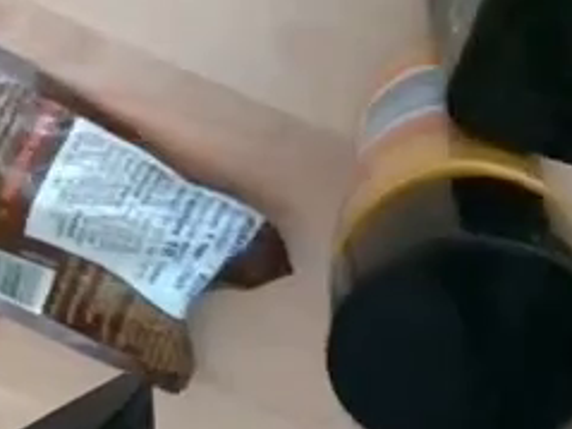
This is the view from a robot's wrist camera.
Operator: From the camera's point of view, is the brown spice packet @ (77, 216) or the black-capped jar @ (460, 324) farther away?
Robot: The brown spice packet
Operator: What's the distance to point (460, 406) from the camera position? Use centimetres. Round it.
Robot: 12 cm
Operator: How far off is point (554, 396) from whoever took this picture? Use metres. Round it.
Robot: 0.11 m
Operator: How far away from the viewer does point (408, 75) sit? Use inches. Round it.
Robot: 8 in
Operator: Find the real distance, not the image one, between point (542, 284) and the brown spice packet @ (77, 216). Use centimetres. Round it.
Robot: 16 cm
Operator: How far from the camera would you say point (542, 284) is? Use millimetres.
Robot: 107 mm
